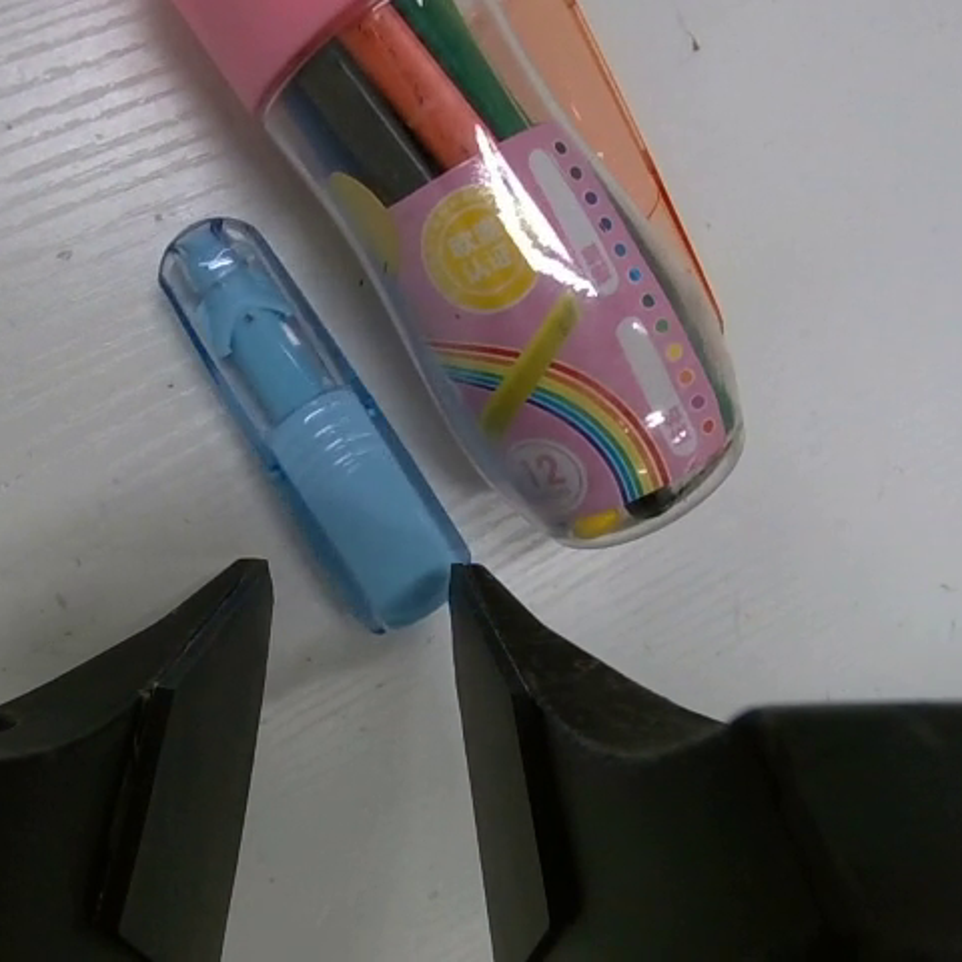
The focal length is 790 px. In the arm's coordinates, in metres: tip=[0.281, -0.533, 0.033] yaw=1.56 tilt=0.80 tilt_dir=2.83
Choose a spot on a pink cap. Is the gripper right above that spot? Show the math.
Pink cap: at (267, 33)
Spot straight below the gripper: (357, 577)
Gap right in the image ≈ -0.020 m
Gap up in the image ≈ 0.084 m
Image right, in the arm's axes = (cos(yaw), sin(yaw)) = (cos(1.56), sin(1.56)) = (0.011, 1.000)
Image up, in the arm's axes = (-sin(yaw), cos(yaw)) = (-1.000, 0.011)
Move = gap right × image right + gap up × image up = -0.020 × (0.011, 1.000) + 0.084 × (-1.000, 0.011) = (-0.084, -0.019) m
Target = tip + move = (0.281, -0.533) + (-0.084, -0.019) = (0.197, -0.552) m
Distance to move = √((-0.084)² + (-0.019)²) = 0.086 m
Lined up (within 0.02 m)? 0.086 ≥ 0.02, so no
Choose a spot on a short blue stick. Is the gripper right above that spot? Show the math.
Short blue stick: at (313, 429)
Spot straight below the gripper: (357, 577)
Gap right in the image ≈ -0.009 m
Gap up in the image ≈ 0.028 m
Image right, in the arm's axes = (cos(yaw), sin(yaw)) = (cos(1.56), sin(1.56)) = (0.011, 1.000)
Image up, in the arm's axes = (-sin(yaw), cos(yaw)) = (-1.000, 0.011)
Move = gap right × image right + gap up × image up = -0.009 × (0.011, 1.000) + 0.028 × (-1.000, 0.011) = (-0.028, -0.009) m
Target = tip + move = (0.281, -0.533) + (-0.028, -0.009) = (0.253, -0.542) m
Distance to move = √((-0.028)² + (-0.009)²) = 0.029 m
Lined up (within 0.02 m)? 0.029 ≥ 0.02, so no
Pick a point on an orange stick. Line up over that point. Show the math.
Orange stick: at (624, 121)
Spot straight below the gripper: (357, 577)
Gap right in the image ≈ 0.052 m
Gap up in the image ≈ 0.087 m
Image right, in the arm's axes = (cos(yaw), sin(yaw)) = (cos(1.56), sin(1.56)) = (0.011, 1.000)
Image up, in the arm's axes = (-sin(yaw), cos(yaw)) = (-1.000, 0.011)
Move = gap right × image right + gap up × image up = 0.052 × (0.011, 1.000) + 0.087 × (-1.000, 0.011) = (-0.086, 0.053) m
Target = tip + move = (0.281, -0.533) + (-0.086, 0.053) = (0.195, -0.480) m
Distance to move = √((-0.086)² + 0.053²) = 0.101 m
Already lined up (within 0.02 m)? 0.101 ≥ 0.02, so no
